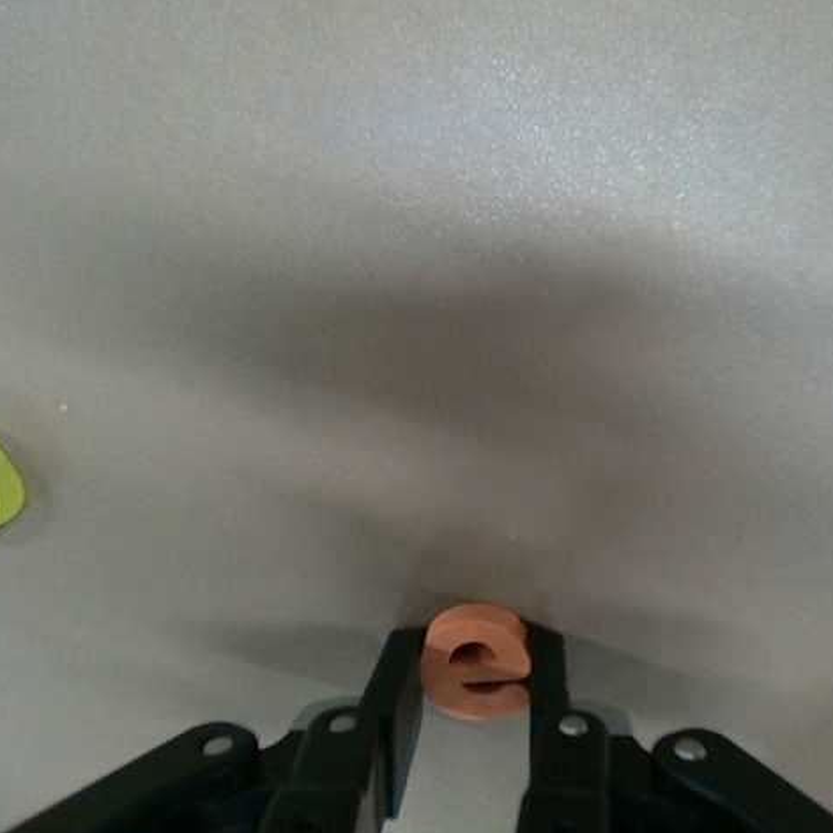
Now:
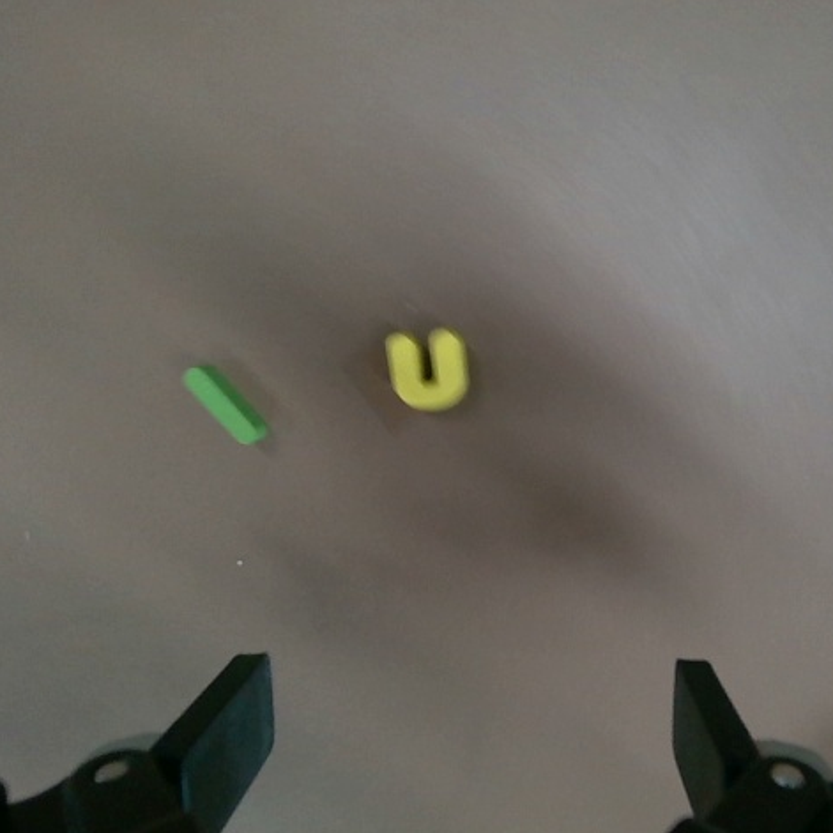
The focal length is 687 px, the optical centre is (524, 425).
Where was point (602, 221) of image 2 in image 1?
[68, 174]
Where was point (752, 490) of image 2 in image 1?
[485, 478]
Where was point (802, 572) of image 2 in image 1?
[615, 565]
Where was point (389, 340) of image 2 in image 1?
out of view
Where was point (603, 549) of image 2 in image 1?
[325, 636]
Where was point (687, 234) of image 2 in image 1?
[195, 139]
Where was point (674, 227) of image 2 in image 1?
[172, 136]
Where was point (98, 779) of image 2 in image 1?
on the gripper
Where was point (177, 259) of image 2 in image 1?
out of view
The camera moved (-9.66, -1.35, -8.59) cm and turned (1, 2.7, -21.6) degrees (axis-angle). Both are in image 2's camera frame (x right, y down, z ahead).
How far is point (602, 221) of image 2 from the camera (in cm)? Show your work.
Same point in image 1: (68, 174)
Lens distortion: small
Corrected for the turn = (68, 174) rotated by (-1, -2.7, 21.6) degrees = (151, 21)
Disparity in x = 151 - 602 = -451 px
Pixels from centre = 151 - 524 = -373 px
Depth = (focal length * move right - pixels from centre * move ahead) / disparity = (687 * (-9.66) - (-373) * (-8.59)) / (-451) = (-6636.42 - 3204.07) / (-451) = -9840.49 / (-451) = 21.8 cm
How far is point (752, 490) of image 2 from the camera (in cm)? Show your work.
Same point in image 1: (485, 478)
Lens distortion: small
Corrected for the turn = (485, 478) rotated by (-1, -2.7, 21.6) degrees = (434, 466)
Disparity in x = 434 - 752 = -318 px
Pixels from centre = 434 - 524 = -90 px
Depth = (focal length * move right - pixels from centre * move ahead) / disparity = (687 * (-9.66) - (-90) * (-8.59)) / (-318) = (-6636.42 - 773.1) / (-318) = -7409.52 / (-318) = 23.3 cm
